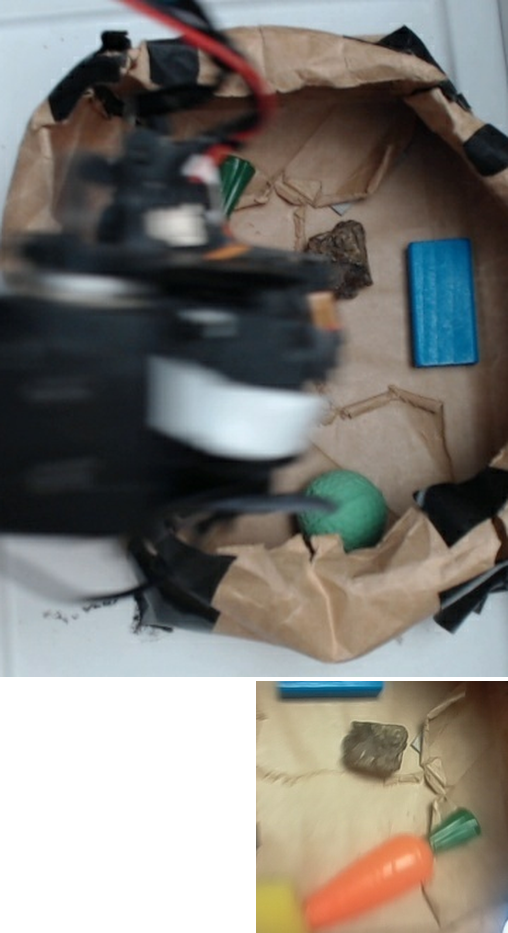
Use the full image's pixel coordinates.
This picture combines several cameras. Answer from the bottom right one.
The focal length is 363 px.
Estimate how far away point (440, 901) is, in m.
0.21
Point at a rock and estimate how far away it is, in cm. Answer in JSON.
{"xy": [374, 747], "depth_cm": 20.3}
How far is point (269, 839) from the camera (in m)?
0.20
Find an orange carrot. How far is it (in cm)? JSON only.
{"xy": [371, 879], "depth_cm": 19.2}
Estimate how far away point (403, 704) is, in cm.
22.6
